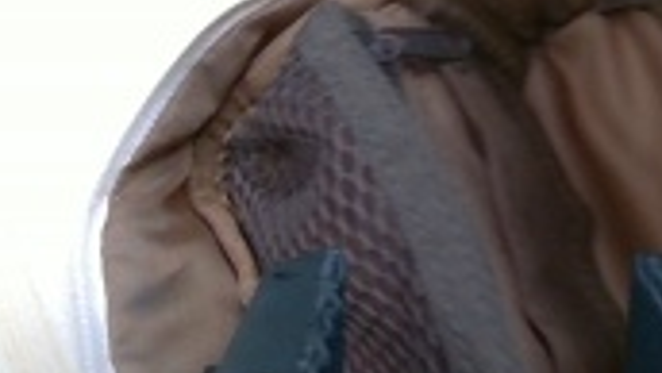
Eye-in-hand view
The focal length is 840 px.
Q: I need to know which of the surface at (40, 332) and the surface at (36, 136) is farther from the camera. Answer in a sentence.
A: Of the surface at (40, 332) and the surface at (36, 136), the one farther from the camera is the surface at (36, 136).
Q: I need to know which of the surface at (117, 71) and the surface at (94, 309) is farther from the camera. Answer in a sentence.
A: Of the surface at (117, 71) and the surface at (94, 309), the one farther from the camera is the surface at (117, 71).
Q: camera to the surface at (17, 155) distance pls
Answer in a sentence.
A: The camera's distance to the surface at (17, 155) comes out to 20.4 centimetres.
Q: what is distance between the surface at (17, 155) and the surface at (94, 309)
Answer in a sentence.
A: The Euclidean distance from the surface at (17, 155) to the surface at (94, 309) measures 5.1 centimetres.
